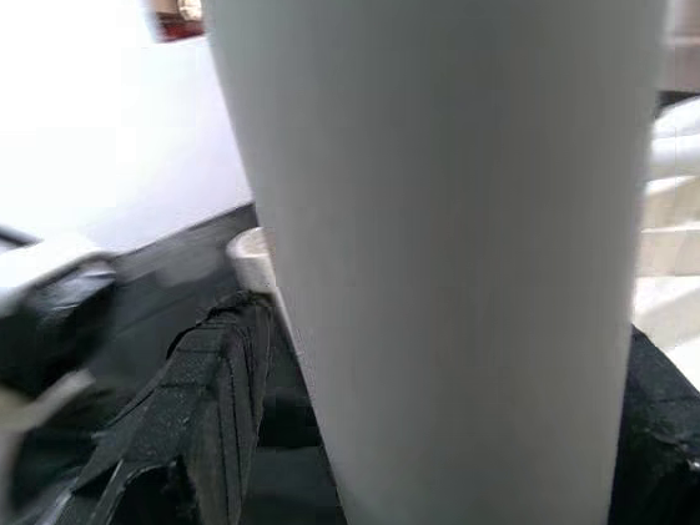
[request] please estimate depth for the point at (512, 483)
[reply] around 56 millimetres
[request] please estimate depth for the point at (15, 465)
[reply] around 169 millimetres
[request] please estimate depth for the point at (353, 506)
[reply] around 67 millimetres
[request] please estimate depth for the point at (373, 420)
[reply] around 57 millimetres
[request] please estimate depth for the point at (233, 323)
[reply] around 85 millimetres
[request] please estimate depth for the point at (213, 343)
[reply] around 78 millimetres
